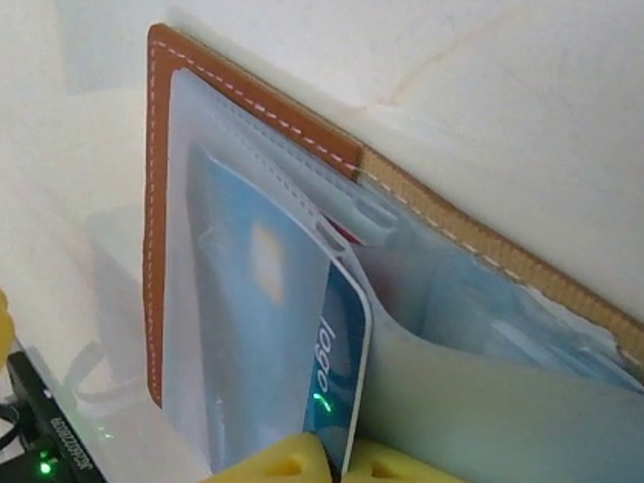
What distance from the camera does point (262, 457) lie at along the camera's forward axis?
83 millimetres

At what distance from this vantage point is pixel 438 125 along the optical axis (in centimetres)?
7.3

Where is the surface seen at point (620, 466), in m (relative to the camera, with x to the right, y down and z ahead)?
(0.031, 0.023, 0.061)

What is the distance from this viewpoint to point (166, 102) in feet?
0.393

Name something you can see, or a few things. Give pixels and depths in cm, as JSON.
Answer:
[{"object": "blue credit card", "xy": [246, 329], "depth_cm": 11.6}]

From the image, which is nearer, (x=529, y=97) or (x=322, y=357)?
(x=529, y=97)

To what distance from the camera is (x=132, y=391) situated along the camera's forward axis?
212 mm

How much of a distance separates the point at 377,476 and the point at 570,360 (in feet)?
0.100

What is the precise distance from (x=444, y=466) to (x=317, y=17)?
0.063m

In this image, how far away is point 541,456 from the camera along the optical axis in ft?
0.220

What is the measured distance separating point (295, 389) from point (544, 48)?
68 mm

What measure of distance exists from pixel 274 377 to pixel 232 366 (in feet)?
0.061

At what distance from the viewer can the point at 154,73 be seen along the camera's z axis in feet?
0.401

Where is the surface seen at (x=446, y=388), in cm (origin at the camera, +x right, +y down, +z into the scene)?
(1.5, 1.8, 7.3)

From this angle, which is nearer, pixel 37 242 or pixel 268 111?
pixel 268 111

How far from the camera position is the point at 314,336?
0.093 m

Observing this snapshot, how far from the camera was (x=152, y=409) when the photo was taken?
197 mm

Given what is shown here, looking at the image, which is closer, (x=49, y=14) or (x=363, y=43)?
(x=363, y=43)
